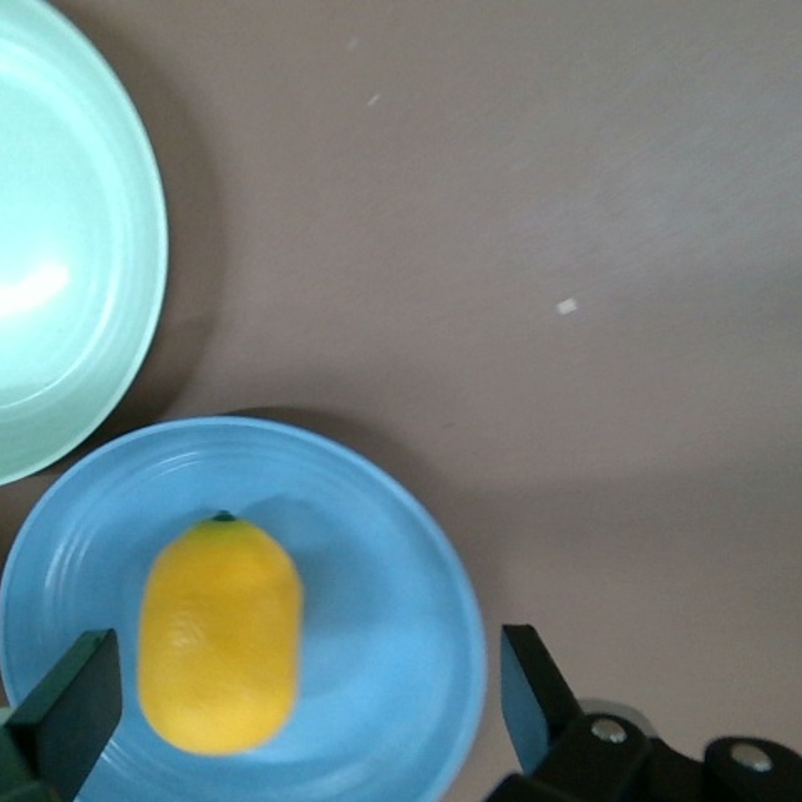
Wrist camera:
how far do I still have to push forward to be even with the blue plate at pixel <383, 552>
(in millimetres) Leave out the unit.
96
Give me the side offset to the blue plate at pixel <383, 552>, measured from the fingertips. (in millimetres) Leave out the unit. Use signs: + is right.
24
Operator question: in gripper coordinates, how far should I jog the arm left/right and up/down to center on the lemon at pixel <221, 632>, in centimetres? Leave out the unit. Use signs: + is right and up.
(-3.4, -2.4)
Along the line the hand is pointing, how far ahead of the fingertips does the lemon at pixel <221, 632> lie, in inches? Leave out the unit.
2.1
